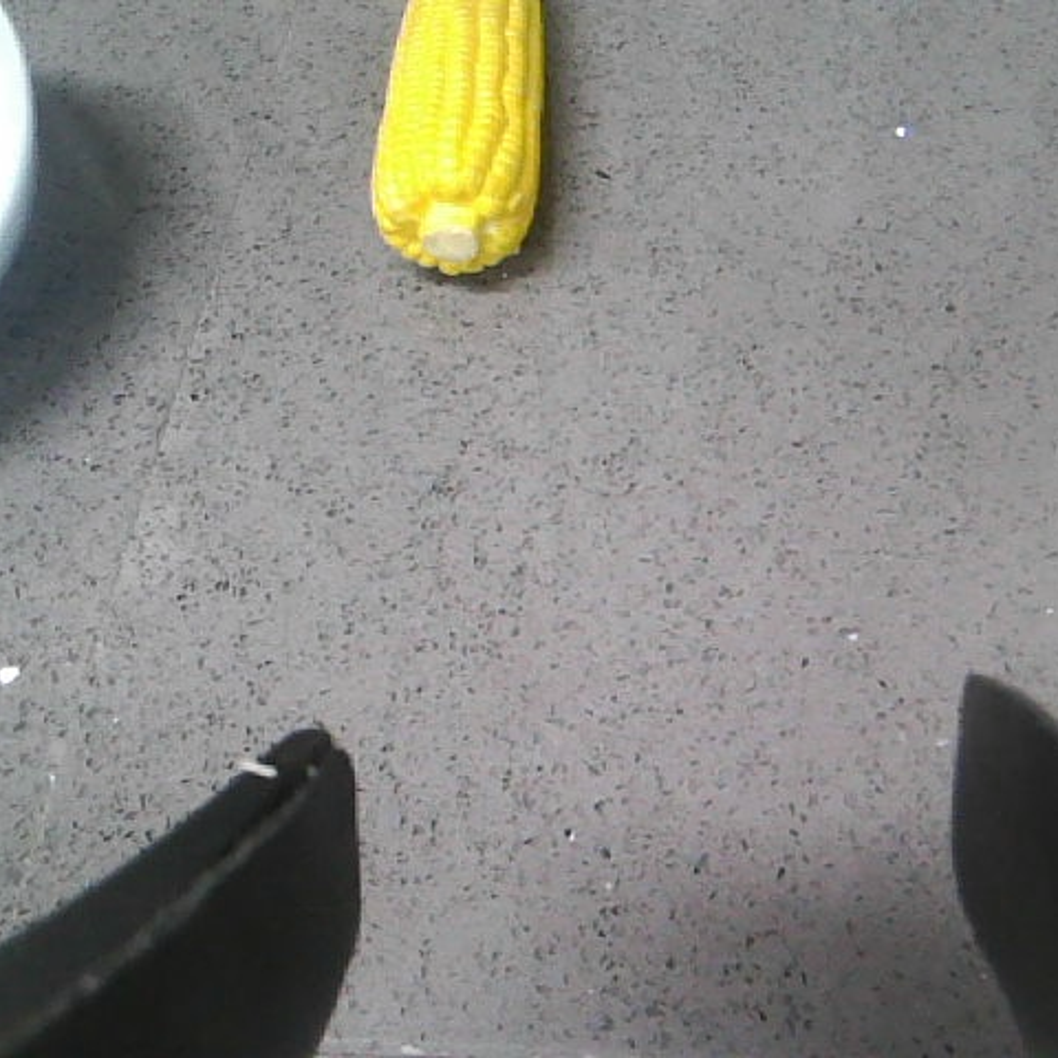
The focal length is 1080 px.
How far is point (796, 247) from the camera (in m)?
0.358
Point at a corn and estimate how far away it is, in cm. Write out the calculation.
Pixel: (459, 131)
Opposite edges: (379, 130), (538, 139)
Span in the image = √((538 - 379)² + (139 - 130)²) = 159 px
Actual span ≈ 4.8 cm
Distance = focal length × actual span / span in the image = 1080 × 4.8 / 159 = 32.6 cm
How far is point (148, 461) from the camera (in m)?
0.314
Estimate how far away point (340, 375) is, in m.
0.330
